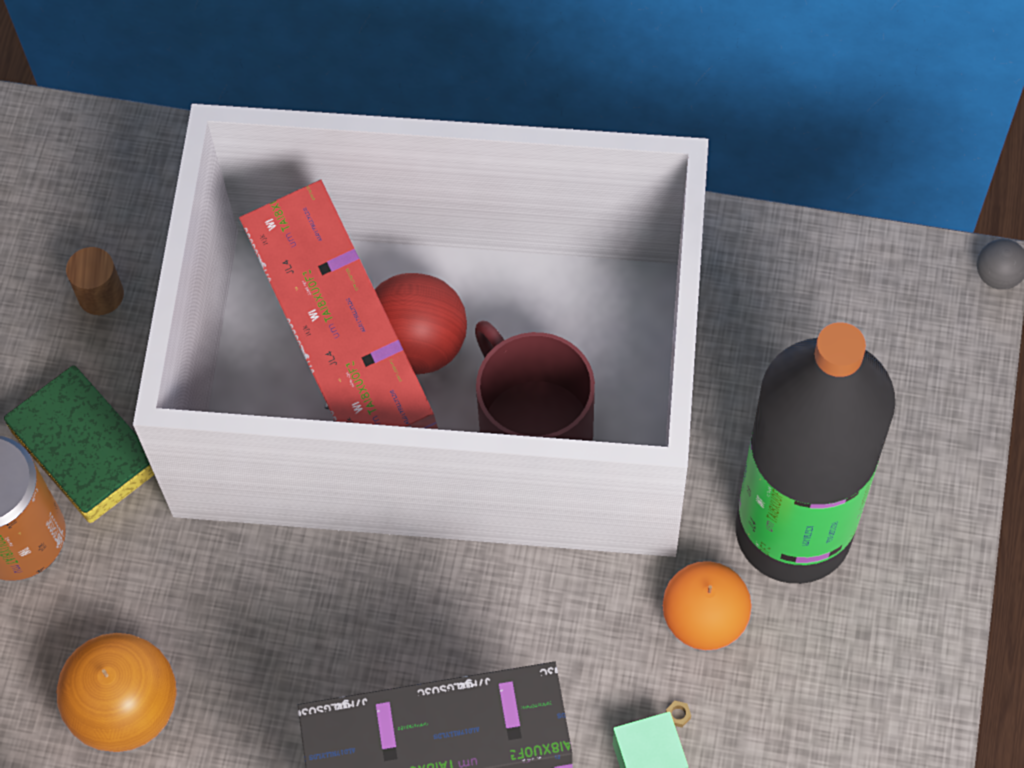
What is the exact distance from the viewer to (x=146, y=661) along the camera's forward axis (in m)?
1.532

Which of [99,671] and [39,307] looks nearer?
[99,671]

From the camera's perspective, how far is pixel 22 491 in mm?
1545

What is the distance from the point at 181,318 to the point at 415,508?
217 millimetres

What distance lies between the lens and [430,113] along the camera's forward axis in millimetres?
2338

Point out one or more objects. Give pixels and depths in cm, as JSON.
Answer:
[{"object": "nut", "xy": [684, 709], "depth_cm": 157.3}, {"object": "sponge", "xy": [81, 443], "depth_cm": 165.2}]

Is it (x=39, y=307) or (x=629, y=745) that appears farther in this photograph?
(x=39, y=307)

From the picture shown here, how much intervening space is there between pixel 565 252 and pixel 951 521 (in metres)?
0.367

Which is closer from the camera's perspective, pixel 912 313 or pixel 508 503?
pixel 508 503

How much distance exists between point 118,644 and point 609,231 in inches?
19.31

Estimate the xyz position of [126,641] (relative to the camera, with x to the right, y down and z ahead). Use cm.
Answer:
(-27.2, 18.2, 154.1)

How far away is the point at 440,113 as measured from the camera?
2334mm

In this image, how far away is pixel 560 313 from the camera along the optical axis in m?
1.716

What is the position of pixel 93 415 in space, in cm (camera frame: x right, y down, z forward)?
(-31.8, 2.4, 166.1)

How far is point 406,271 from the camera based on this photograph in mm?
1735

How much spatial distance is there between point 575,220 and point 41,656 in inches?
20.41

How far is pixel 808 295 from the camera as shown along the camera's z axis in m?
1.722

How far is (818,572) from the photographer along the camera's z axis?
5.262 feet
